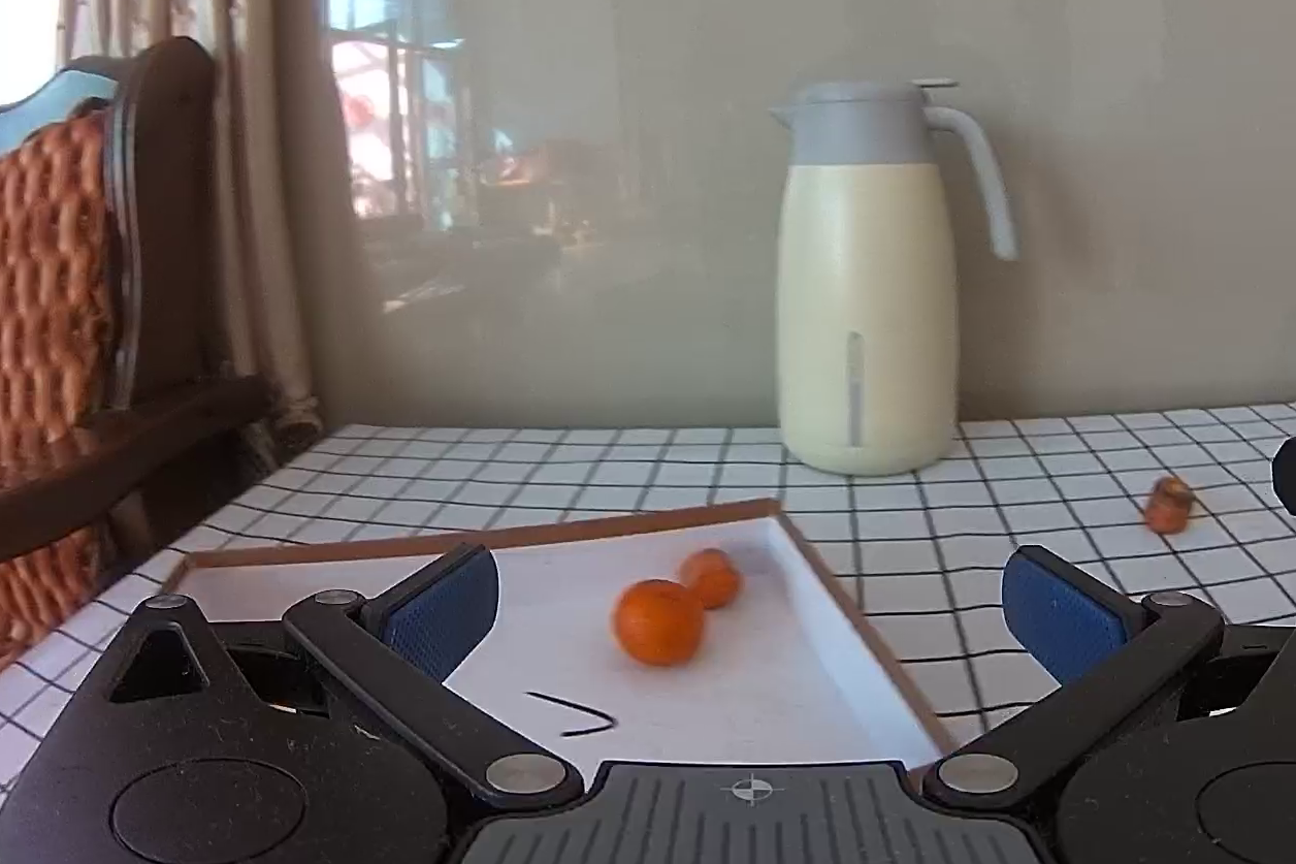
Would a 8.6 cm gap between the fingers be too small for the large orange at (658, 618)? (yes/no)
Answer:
no
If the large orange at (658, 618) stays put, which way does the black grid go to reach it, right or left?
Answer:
left
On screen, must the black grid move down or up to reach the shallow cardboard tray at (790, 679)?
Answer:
down
